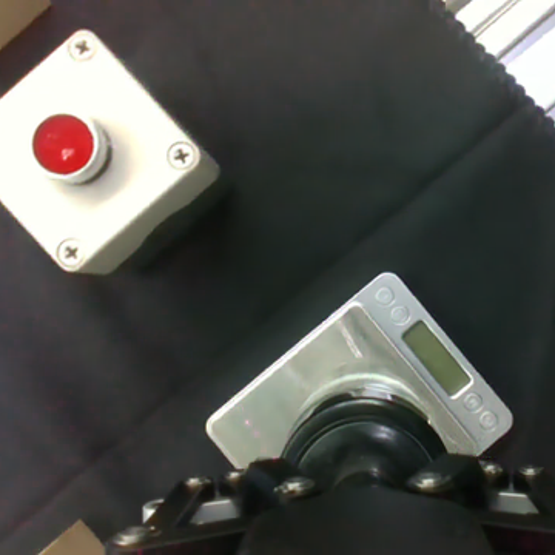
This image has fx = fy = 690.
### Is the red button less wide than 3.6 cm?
Yes.

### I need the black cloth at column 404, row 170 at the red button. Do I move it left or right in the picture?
Left.

